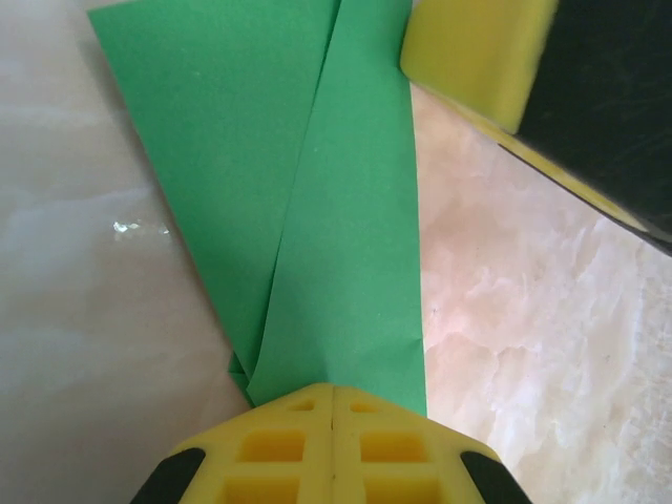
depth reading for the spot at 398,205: 102mm
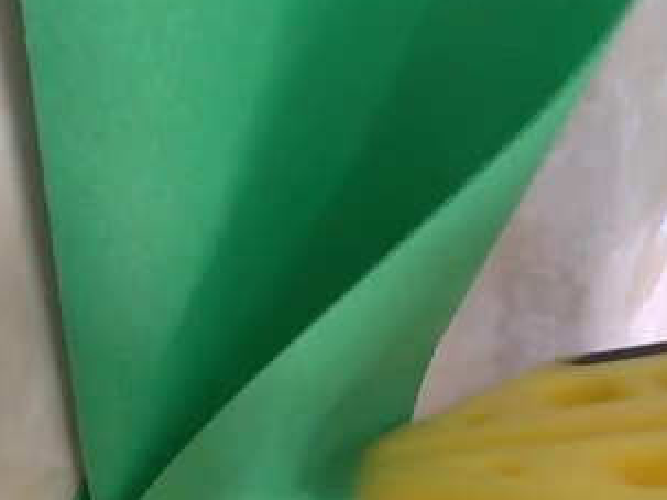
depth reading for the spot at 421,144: 101mm
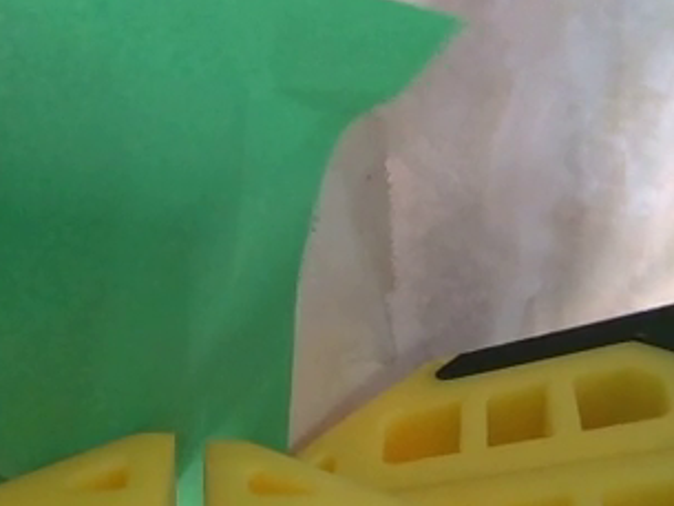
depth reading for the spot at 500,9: 135mm
